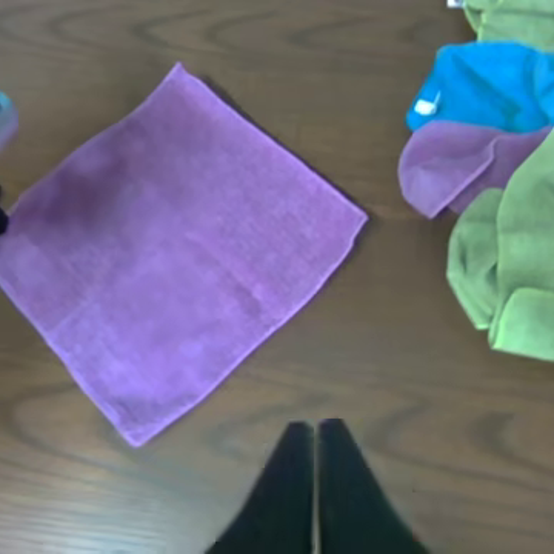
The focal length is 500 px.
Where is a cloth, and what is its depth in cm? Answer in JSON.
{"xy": [179, 239], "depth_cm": 50.2}
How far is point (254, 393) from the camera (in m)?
0.443
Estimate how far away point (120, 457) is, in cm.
42.6
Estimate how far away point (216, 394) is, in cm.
44.3
